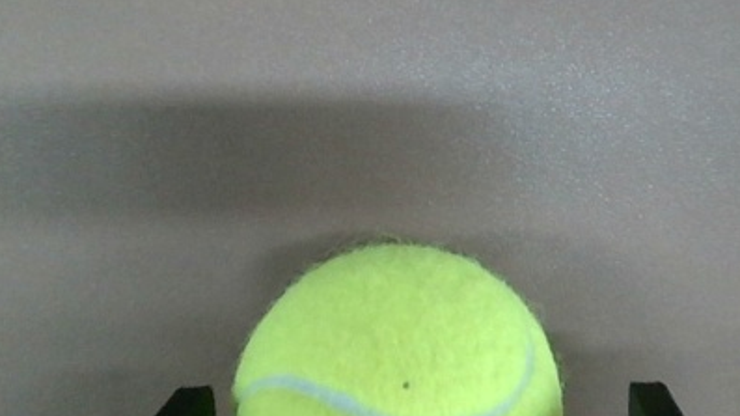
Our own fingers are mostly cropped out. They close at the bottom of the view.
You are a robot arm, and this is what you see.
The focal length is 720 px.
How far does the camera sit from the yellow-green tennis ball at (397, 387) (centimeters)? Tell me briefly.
Close to 11.5 centimeters.
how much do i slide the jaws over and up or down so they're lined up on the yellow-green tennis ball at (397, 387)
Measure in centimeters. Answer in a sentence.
I'd say 0.1 centimeters to the left and 2.6 centimeters up.
